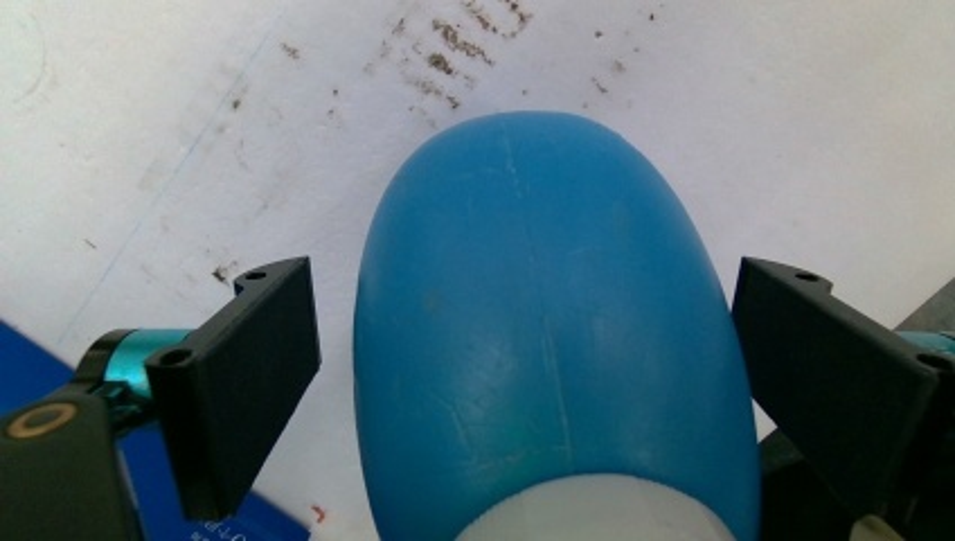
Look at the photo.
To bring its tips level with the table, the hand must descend 4.2 inches.
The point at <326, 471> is 0.0 inches above the table.
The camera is 8.4 inches above the table.
